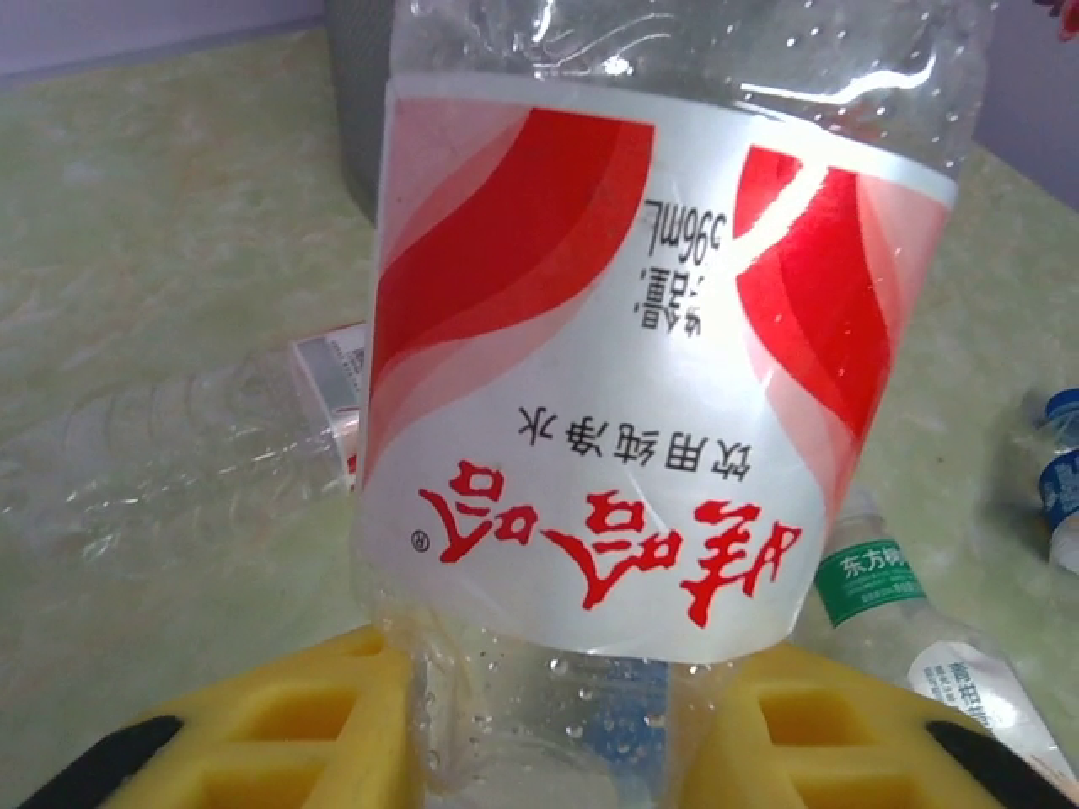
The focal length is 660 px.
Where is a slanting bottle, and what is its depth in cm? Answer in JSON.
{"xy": [665, 211], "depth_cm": 5.3}
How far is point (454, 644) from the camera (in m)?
0.068
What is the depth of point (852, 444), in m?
0.065
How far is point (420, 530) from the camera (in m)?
0.065
